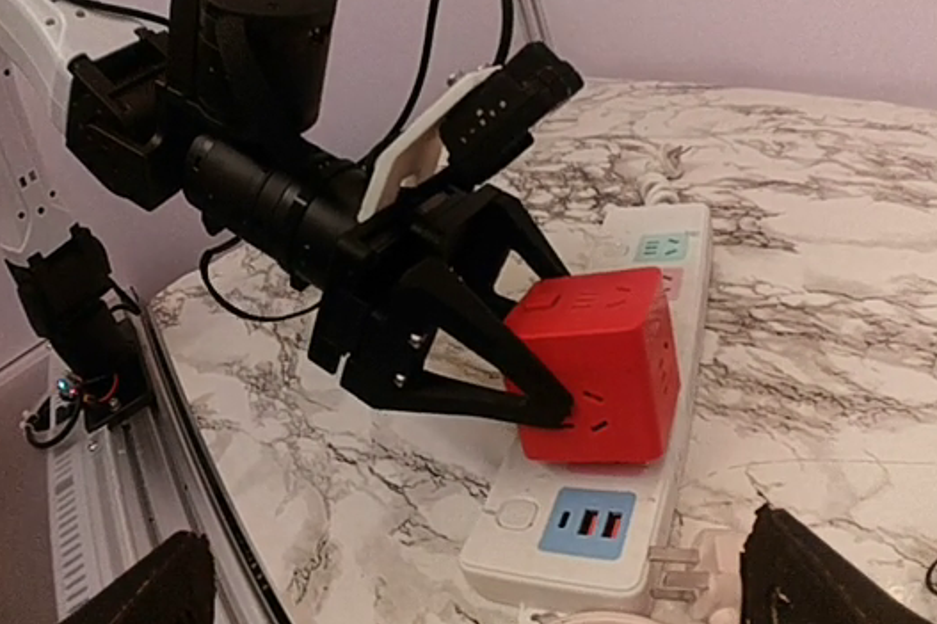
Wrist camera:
Tell me if the power strip near (562, 536) is on the right or left side of the gripper as shown in the photo. right
Vertical direction only, in the image: which way is the red cube near (598, 328) from the power strip near (562, 536), up or down? up
In the photo, does the red cube near (598, 328) sit to the right or to the left of the fingertips? right
